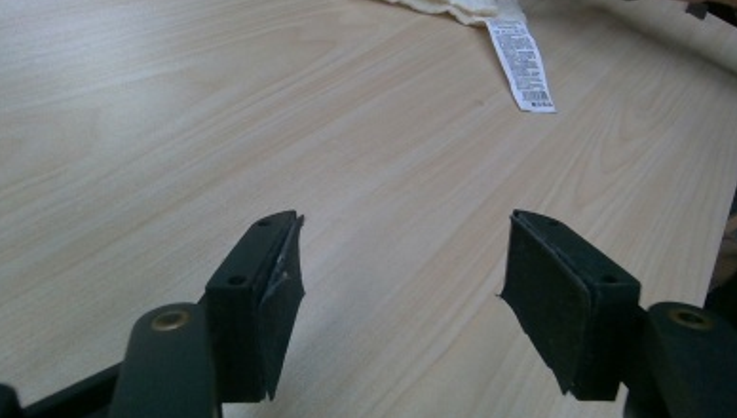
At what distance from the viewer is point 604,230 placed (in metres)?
0.212

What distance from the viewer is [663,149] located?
27.0 cm

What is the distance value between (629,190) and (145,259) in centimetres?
24.7

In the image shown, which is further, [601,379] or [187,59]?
[187,59]

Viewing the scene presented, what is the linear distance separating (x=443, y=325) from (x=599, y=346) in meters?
0.092

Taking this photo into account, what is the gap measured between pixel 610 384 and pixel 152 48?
234mm

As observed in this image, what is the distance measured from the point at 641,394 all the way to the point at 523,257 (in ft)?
0.115

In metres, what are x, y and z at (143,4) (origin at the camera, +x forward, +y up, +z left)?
(0.227, 0.113, 0.125)

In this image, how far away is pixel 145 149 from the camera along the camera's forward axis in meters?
0.173

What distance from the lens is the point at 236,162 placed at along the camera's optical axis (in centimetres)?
18.0

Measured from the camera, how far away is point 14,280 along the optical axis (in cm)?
13.2

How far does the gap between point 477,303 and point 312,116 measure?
119mm

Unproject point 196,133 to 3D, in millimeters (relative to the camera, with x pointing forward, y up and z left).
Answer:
(184, 34, 77)

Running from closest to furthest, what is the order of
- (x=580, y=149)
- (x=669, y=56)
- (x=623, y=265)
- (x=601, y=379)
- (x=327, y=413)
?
(x=601, y=379) → (x=327, y=413) → (x=623, y=265) → (x=580, y=149) → (x=669, y=56)

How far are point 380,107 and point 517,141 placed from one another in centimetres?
8.1

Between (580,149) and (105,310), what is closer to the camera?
(105,310)

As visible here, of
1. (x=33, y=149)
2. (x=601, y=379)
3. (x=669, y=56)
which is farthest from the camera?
(x=669, y=56)

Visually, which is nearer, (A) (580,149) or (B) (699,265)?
(B) (699,265)

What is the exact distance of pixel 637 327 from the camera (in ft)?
0.226

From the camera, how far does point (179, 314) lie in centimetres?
6.7

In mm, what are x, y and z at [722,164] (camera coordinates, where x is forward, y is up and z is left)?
(276, 30, -237)

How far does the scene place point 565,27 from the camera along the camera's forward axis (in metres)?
0.342

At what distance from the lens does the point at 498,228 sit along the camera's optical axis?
0.195 metres
